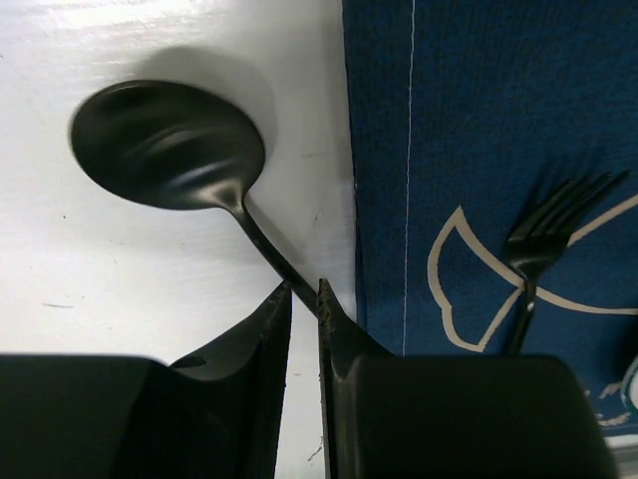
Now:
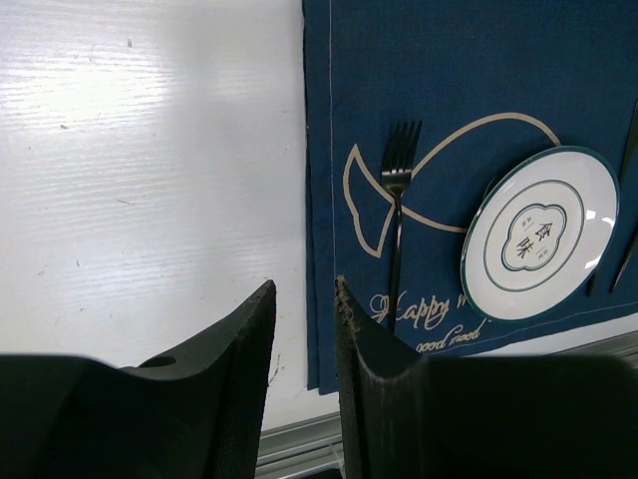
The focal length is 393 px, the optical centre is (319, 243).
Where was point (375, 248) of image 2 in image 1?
[475, 343]
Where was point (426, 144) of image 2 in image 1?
[617, 192]
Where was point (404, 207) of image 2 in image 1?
[541, 289]
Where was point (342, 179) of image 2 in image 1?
[426, 261]
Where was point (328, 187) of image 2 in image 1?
[398, 275]
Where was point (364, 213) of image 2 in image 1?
[462, 303]
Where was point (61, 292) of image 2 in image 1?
hidden
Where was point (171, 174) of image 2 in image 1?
[113, 273]
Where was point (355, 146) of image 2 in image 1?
[458, 210]
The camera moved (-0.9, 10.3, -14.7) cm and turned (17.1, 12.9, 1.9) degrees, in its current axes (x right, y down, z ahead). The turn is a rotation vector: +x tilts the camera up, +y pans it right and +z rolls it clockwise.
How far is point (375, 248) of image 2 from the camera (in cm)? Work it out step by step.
Match in image 1: (475, 343)
Lens distortion: small
Corrected for the turn = (475, 343) rotated by (-17.1, -12.9, -1.9) degrees = (397, 467)
Parallax in y = 467 − 248 = 219 px
Pixels from centre = 467 − 243 = 224 px
Depth = (focal length × move down − pixels from centre × move ahead) ÷ parallax = (393 × 10.3 − 224 × (-14.7)) ÷ 219 = (4047.9 − (-3292.8)) ÷ 219 = 7340.7 ÷ 219 = 33.5 cm
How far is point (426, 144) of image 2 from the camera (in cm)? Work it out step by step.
Match in image 1: (617, 192)
Lens distortion: small
Corrected for the turn = (617, 192) rotated by (-17.1, -12.9, -1.9) degrees = (497, 302)
Parallax in y = 302 − 144 = 158 px
Pixels from centre = 302 − 243 = 59 px
Depth = (focal length × move down − pixels from centre × move ahead) ÷ parallax = (393 × 10.3 − 59 × (-14.7)) ÷ 158 = (4047.9 − (-867.3)) ÷ 158 = 4915.2 ÷ 158 = 31.1 cm
